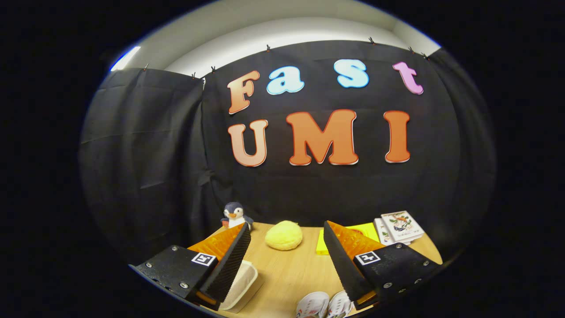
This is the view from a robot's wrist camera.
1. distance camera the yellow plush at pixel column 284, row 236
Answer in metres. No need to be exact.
0.52 metres
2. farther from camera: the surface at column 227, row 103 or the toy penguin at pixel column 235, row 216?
the surface at column 227, row 103
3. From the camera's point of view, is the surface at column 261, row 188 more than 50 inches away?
no
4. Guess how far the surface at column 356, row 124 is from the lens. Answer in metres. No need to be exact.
0.64 metres
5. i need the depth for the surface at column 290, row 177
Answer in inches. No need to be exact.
32 inches
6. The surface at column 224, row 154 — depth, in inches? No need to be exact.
39 inches
